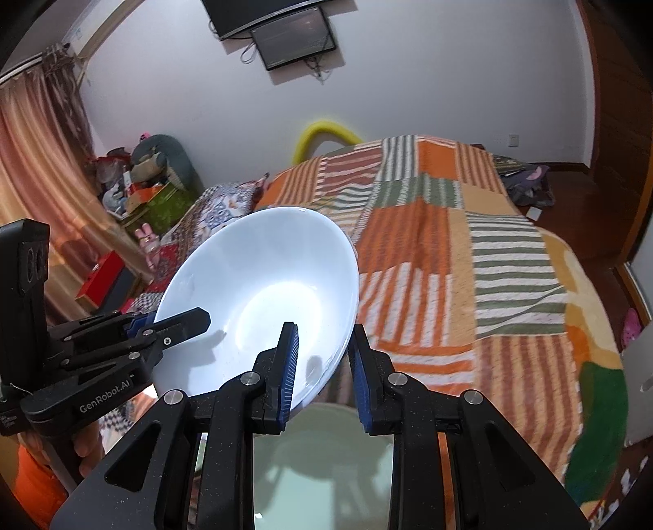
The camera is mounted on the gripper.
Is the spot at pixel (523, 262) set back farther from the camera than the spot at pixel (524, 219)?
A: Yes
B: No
B
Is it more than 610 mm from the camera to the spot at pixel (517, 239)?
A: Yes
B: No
B
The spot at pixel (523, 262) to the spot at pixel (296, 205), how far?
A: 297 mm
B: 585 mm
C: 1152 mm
B
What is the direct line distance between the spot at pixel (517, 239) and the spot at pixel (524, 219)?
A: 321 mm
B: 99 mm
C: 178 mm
B
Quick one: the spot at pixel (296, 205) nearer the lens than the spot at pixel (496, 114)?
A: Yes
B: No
A
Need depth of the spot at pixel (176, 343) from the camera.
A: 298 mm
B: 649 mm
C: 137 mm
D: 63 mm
C
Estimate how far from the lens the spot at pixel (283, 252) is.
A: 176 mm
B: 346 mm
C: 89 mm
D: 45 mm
A
